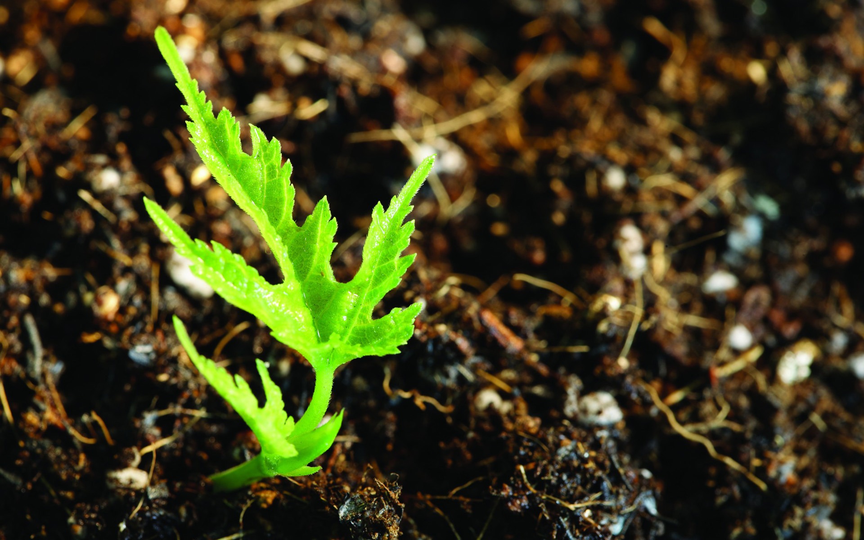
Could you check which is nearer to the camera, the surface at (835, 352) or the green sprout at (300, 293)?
The green sprout at (300, 293)
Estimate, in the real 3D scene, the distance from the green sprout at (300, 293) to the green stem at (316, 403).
Roughly 1.2 cm
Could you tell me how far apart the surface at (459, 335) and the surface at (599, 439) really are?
Roughly 2.1 cm
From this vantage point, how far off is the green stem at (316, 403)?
Roughly 9.2 cm
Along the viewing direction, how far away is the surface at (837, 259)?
Roughly 13.5 cm
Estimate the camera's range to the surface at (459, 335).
Roughly 11.2 cm
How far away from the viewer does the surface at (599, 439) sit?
Roughly 10.7 cm
